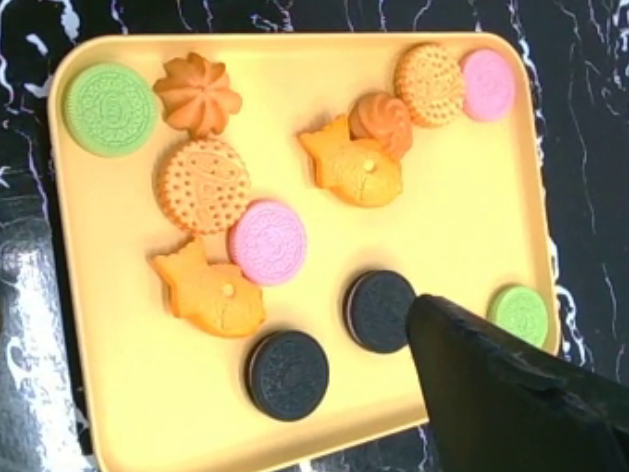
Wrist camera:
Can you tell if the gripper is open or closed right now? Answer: Not clearly from this view
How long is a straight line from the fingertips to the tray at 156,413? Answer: 8.4 inches
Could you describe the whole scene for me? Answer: A pale yellow tray sits on a dark, marble-patterned surface with white veins. Scattered across it are what look like cookies or toy cookies, including round green, pink and black ones, fish-shaped ones and orange-brown ones with swirled or dotted tops. A dark shape, likely part of the gripper, reaches in from the lower right corner.
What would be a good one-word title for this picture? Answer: Cookies
